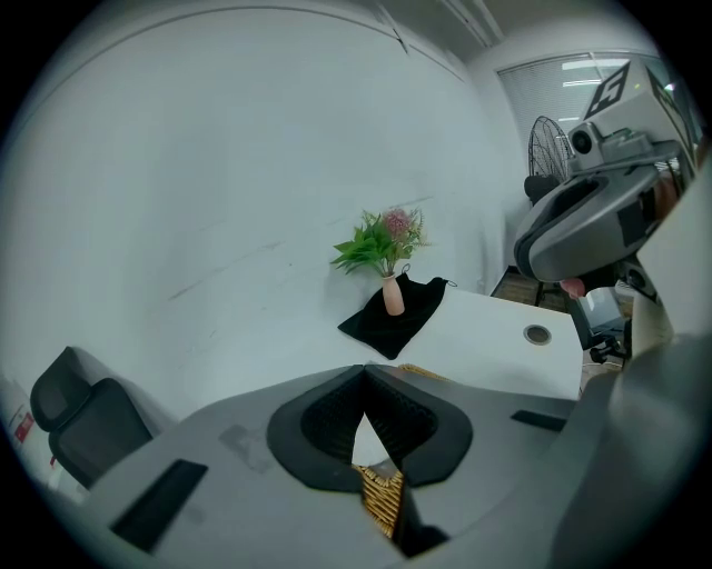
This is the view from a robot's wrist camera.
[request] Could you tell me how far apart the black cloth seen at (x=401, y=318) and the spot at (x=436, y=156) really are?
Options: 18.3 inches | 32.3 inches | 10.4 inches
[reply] 32.3 inches
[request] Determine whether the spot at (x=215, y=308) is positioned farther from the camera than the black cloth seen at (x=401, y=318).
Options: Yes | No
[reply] No
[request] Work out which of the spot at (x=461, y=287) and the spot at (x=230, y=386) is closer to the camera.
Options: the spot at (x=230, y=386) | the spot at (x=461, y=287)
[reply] the spot at (x=230, y=386)
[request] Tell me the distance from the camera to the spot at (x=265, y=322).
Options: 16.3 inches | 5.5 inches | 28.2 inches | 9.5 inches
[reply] 16.3 inches
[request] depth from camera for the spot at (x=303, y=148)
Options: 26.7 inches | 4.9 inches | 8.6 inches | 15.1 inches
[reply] 15.1 inches
